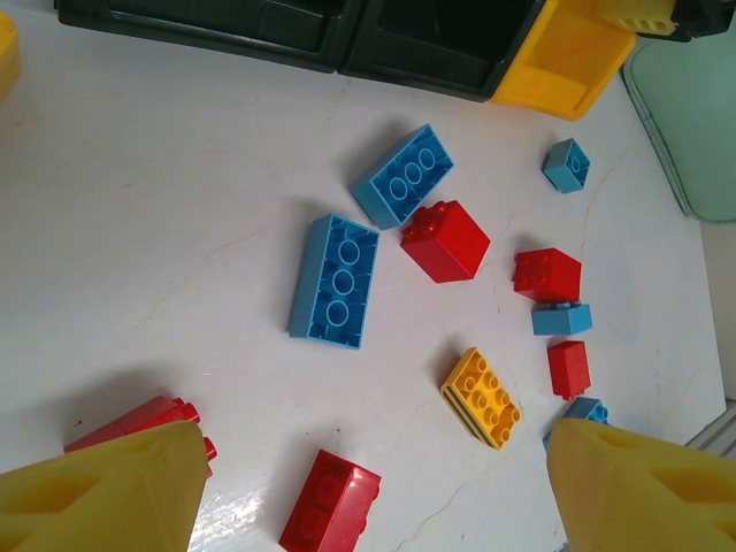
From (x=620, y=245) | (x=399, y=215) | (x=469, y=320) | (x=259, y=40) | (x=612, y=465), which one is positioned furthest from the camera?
(x=620, y=245)

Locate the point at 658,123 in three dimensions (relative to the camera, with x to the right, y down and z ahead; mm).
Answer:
(325, -170, 502)

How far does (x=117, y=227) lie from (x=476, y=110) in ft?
0.858

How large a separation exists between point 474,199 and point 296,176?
0.144 meters

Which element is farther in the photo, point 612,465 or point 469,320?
point 469,320

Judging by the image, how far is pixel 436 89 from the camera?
0.277 metres

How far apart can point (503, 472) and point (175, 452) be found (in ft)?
0.959

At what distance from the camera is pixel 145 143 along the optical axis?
20.0 centimetres

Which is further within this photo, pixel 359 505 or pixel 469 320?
pixel 469 320

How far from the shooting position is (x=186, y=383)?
201mm

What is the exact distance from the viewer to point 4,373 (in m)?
0.164

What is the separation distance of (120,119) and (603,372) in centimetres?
42.1

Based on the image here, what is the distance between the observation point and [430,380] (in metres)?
0.287

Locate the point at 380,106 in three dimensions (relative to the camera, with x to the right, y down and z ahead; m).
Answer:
(0.007, -0.106, 0.283)

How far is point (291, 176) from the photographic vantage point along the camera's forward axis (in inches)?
9.52

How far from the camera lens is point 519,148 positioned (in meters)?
0.368

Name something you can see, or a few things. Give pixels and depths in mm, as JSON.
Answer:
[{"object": "yellow brick", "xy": [482, 396], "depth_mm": 281}, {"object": "red brick", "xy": [331, 503], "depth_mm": 208}]

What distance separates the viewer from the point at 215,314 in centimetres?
21.1
